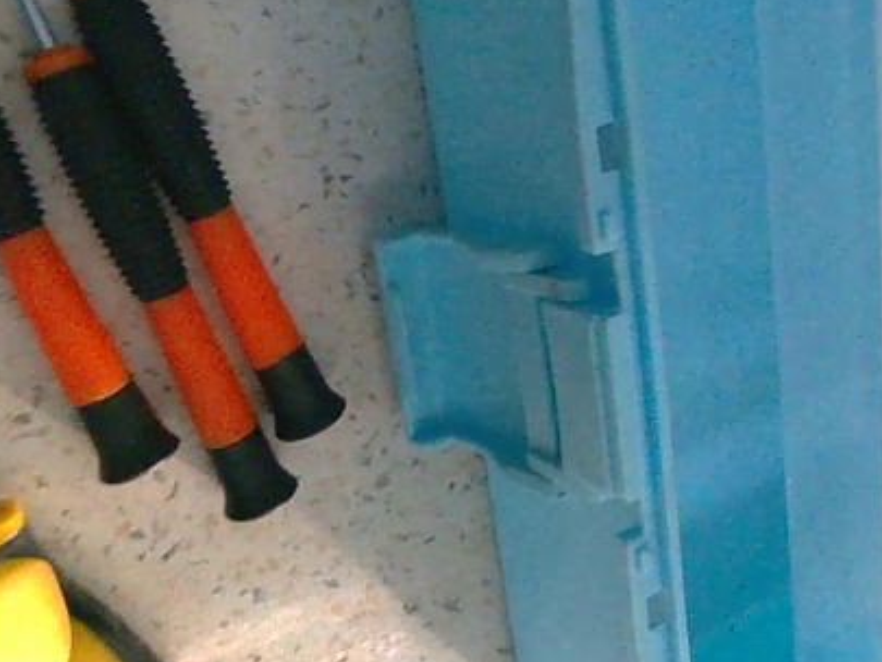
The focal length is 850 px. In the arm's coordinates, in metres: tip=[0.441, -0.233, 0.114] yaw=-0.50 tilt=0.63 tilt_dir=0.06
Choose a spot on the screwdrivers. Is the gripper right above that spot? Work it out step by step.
Screwdrivers: at (131, 225)
Where the gripper would land: (251, 415)
Error right in the image ≈ -0.020 m
Error up in the image ≈ 0.038 m
Image right, in the arm's axes = (cos(yaw), sin(yaw)) = (cos(-0.50), sin(-0.50)) = (0.878, -0.479)
Image up, in the arm's axes = (-sin(yaw), cos(yaw)) = (0.479, 0.878)
Move = error right × image right + error up × image up = -0.020 × (0.878, -0.479) + 0.038 × (0.479, 0.878) = (0.001, 0.043) m
Target = tip + move = (0.441, -0.233) + (0.001, 0.043) = (0.442, -0.190) m
Distance to move = √(0.001² + 0.043²) = 0.043 m
Lined up (within 0.02 m)? 0.043 ≥ 0.02, so no
